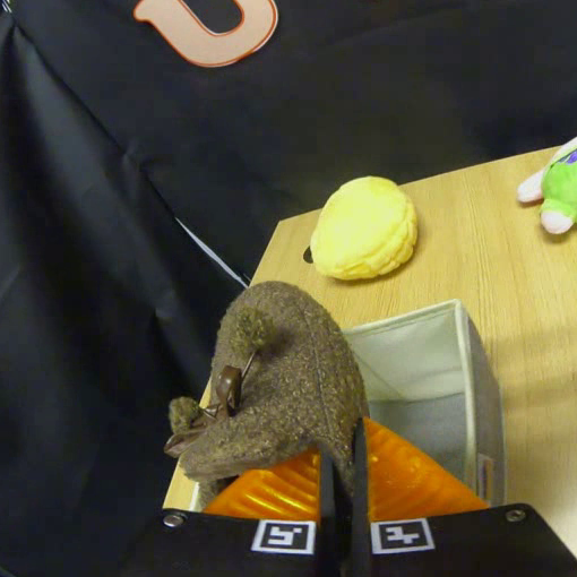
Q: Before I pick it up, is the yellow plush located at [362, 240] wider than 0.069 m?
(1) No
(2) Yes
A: 2
